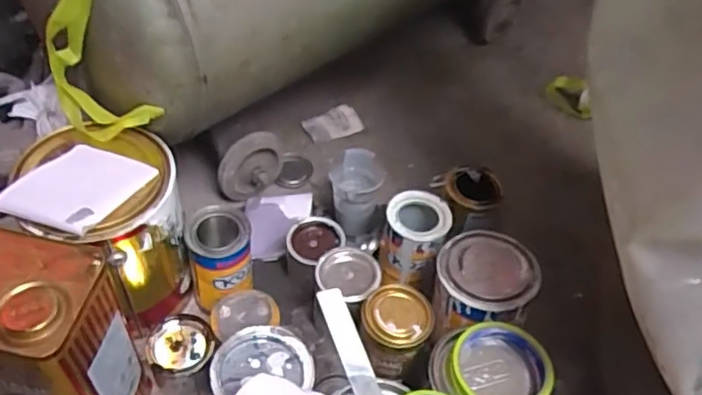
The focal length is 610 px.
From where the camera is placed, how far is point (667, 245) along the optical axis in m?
0.387

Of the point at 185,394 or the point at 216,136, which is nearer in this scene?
the point at 185,394

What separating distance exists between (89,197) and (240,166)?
278mm

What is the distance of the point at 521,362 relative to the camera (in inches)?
23.50

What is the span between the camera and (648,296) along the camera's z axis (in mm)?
403

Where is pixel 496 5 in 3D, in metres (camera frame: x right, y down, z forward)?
(0.271, -0.361, 1.182)

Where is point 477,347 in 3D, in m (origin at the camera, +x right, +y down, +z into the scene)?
(0.124, 0.149, 0.604)

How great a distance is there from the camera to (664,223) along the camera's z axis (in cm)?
37.0

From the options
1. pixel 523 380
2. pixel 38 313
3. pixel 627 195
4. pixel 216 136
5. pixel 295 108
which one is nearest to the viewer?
pixel 627 195

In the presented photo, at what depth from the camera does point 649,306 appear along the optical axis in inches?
15.97

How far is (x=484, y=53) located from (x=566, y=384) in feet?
2.315

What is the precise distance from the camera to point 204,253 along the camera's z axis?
2.220ft

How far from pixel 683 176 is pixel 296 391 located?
35.8cm

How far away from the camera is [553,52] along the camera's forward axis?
1213 mm

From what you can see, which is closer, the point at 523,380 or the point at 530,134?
the point at 523,380

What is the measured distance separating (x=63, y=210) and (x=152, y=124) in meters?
0.139

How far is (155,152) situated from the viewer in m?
0.664

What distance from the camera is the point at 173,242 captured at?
671 mm

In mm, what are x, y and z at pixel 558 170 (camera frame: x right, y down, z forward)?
(331, -43, 997)

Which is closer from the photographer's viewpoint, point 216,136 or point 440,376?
point 440,376

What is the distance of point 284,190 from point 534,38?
0.628 m

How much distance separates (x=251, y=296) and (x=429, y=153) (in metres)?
0.454

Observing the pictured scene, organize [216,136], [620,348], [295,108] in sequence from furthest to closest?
[295,108], [216,136], [620,348]
